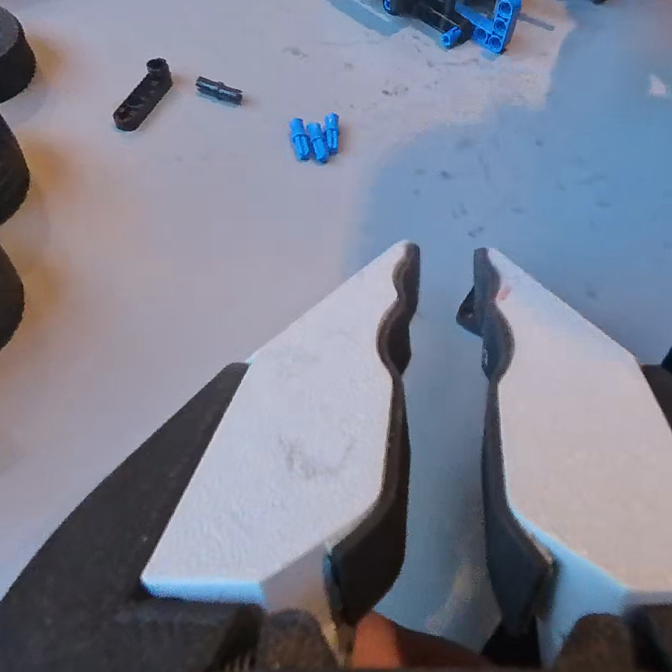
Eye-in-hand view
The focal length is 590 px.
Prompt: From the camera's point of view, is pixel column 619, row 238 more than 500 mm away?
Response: No

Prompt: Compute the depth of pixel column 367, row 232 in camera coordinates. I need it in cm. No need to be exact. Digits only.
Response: 20

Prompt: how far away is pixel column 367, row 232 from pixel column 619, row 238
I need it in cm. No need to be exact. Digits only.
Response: 9

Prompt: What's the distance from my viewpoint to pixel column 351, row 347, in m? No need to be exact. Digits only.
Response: 0.10

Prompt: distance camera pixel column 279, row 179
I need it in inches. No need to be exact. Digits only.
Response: 8

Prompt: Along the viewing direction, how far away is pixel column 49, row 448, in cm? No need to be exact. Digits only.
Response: 16

